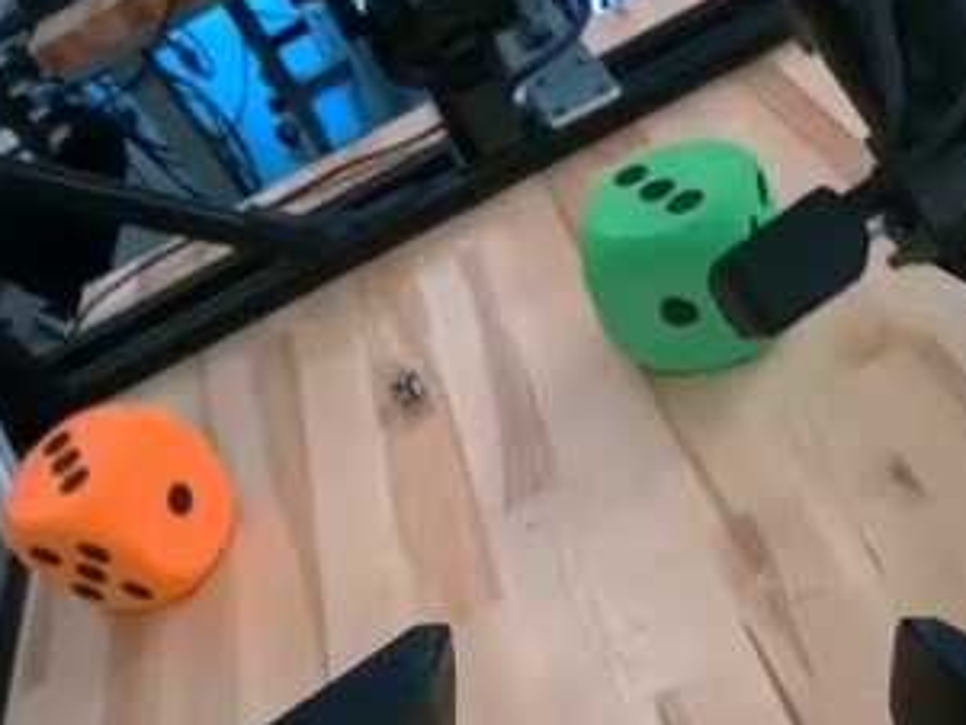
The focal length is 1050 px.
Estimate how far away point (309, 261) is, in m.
0.690
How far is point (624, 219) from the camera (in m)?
0.460
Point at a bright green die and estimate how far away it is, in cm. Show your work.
Position in the image: (678, 203)
Edges: (675, 145), (675, 370)
Span in the image = 370 − 145 = 225 px
Physical span ≈ 10.3 cm
Depth = focal length × physical span ÷ span in the image = 1050 × 10.3 ÷ 225 = 48.1 cm
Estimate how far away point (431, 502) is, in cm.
51.8
